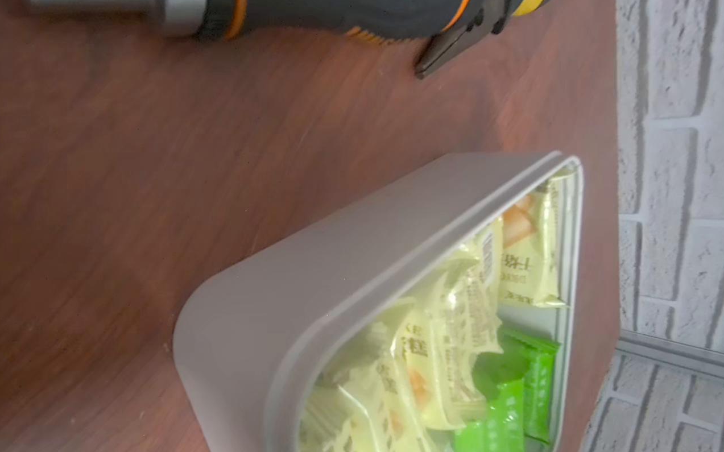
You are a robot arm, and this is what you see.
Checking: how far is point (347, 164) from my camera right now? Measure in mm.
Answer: 165 mm.
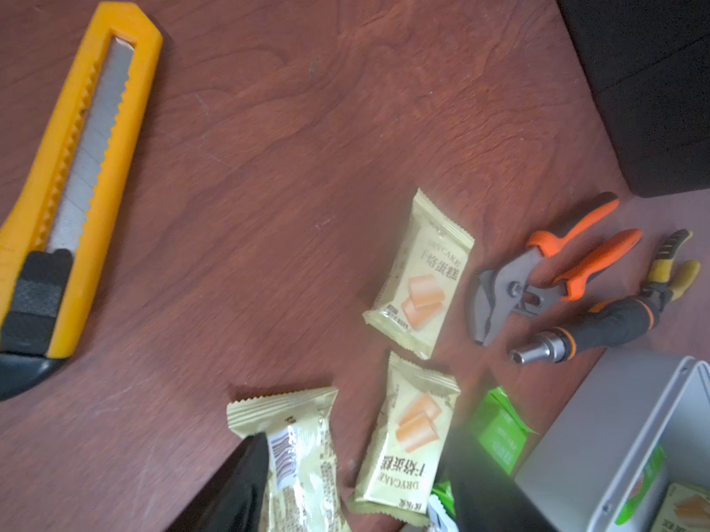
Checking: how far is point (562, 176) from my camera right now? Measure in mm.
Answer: 253 mm.
